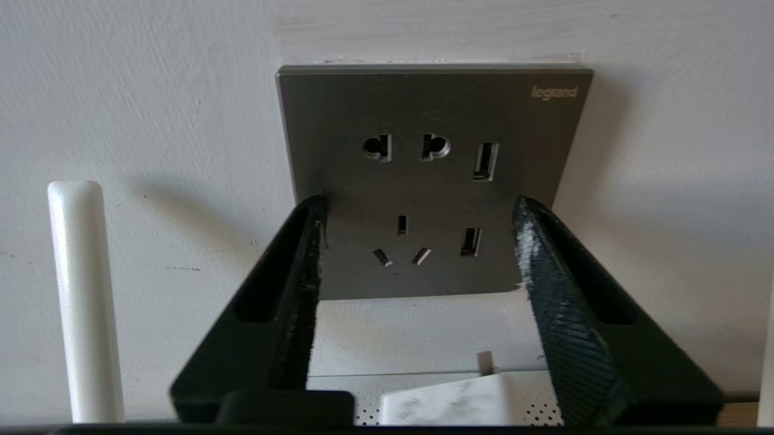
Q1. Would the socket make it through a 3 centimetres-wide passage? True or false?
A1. False.

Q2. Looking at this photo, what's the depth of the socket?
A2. 10.4 centimetres.

